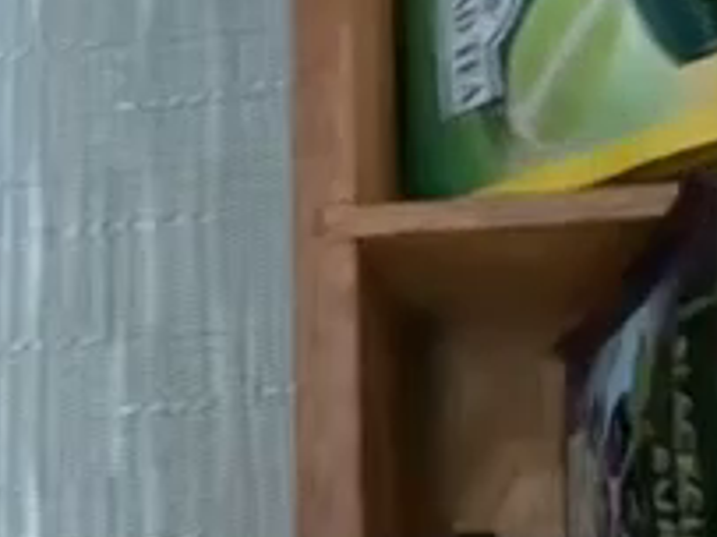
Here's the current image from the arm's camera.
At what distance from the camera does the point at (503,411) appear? 0.177 meters
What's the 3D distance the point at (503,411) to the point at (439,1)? 0.063 meters
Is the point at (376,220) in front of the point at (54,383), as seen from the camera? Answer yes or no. Yes
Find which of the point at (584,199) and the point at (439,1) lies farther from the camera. The point at (439,1)
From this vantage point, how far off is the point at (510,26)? 0.162 meters
